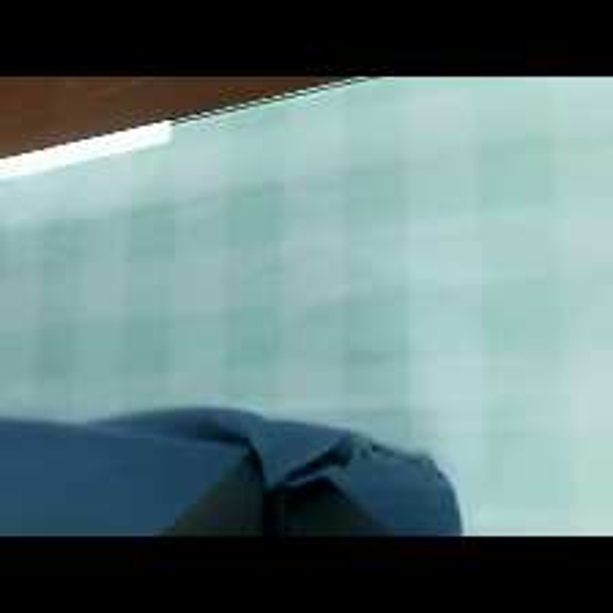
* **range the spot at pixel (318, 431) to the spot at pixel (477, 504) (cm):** 9.3
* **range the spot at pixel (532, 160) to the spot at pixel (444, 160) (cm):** 4.6
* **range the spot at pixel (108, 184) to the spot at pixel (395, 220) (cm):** 21.4
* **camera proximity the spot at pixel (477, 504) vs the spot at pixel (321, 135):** spot at pixel (477, 504)
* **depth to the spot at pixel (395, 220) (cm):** 36.4
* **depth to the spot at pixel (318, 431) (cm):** 36.2
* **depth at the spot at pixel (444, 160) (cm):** 35.8
